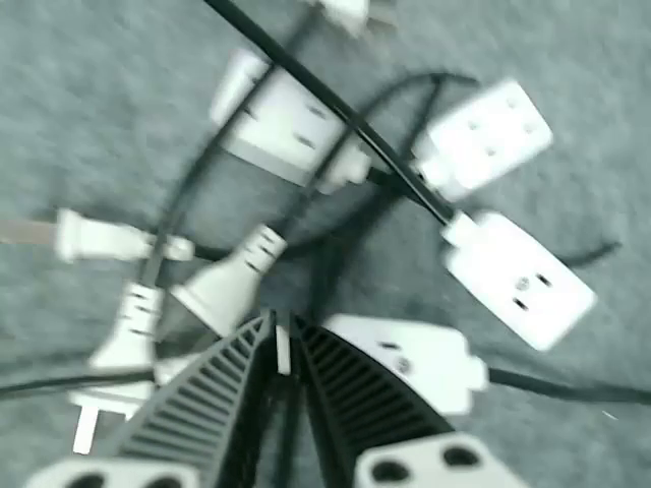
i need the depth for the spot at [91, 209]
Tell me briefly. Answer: Around 157 millimetres.
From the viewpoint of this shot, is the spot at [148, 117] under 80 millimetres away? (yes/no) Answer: no
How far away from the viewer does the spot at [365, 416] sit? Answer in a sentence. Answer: The camera is 87 millimetres from the spot at [365, 416].
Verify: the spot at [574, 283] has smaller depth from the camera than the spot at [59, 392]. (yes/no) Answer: no
